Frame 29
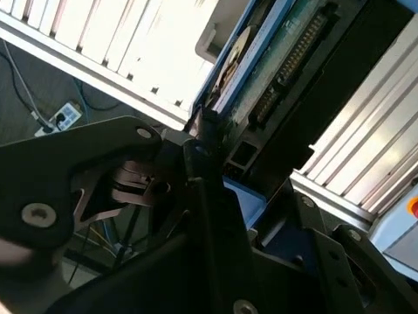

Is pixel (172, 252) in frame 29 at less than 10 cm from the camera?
yep
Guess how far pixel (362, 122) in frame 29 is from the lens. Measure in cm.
53 cm
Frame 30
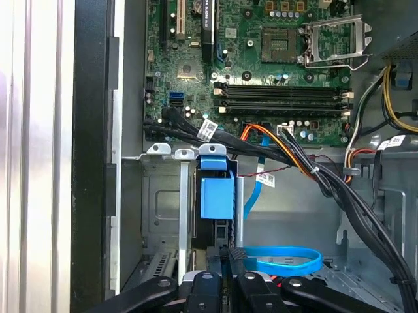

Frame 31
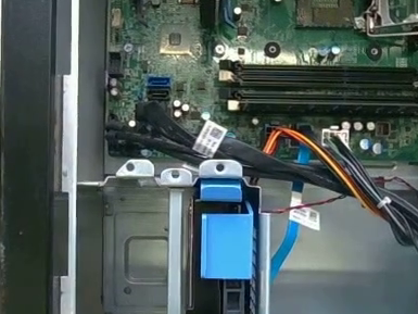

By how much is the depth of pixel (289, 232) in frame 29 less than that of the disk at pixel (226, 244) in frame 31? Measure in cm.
5 cm
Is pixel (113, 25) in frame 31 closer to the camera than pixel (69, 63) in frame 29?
yep
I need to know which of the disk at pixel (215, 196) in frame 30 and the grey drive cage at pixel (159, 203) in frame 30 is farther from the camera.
the grey drive cage
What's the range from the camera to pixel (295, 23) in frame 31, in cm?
32 cm
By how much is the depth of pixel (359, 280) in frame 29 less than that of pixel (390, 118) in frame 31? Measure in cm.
21 cm
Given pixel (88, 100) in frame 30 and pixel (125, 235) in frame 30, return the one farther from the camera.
pixel (125, 235) in frame 30
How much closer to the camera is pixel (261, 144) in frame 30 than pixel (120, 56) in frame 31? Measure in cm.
4 cm
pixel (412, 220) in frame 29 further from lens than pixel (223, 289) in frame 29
yep
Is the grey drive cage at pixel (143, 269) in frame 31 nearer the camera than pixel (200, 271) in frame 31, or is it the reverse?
pixel (200, 271) in frame 31
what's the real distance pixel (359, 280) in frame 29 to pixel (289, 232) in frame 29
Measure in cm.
3 cm
